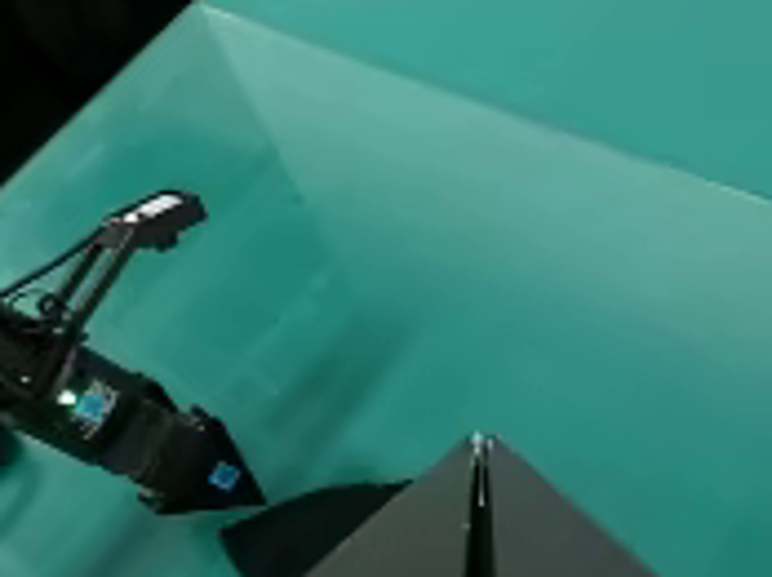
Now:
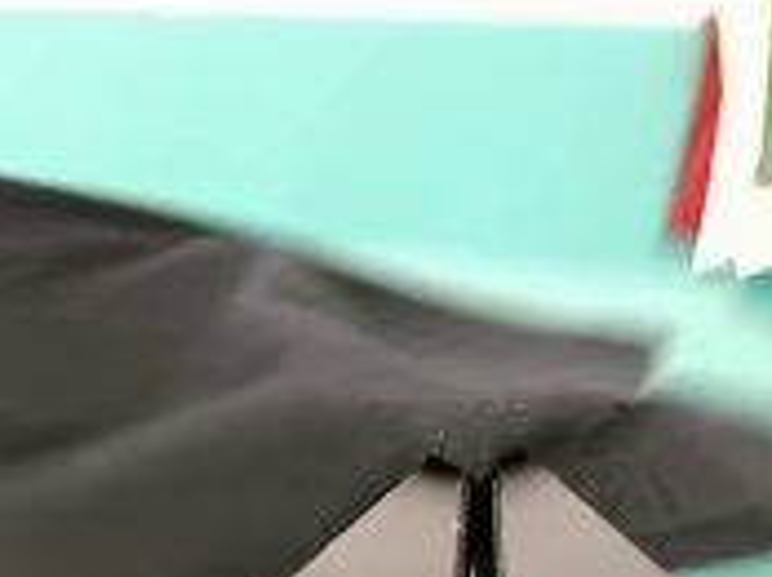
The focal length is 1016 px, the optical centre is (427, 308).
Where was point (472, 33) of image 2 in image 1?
out of view
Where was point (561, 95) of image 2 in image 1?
out of view
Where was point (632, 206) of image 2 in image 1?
out of view
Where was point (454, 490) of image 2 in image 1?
on the gripper
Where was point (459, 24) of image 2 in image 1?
out of view
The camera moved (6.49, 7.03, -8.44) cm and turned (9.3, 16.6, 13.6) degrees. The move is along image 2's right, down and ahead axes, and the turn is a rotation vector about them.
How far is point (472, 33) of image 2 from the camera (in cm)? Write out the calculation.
In image 1: out of view, so can't triangulate
Depth ~ 95.6 cm
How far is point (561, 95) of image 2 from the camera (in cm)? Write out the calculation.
In image 1: out of view, so can't triangulate
Depth ~ 89.2 cm
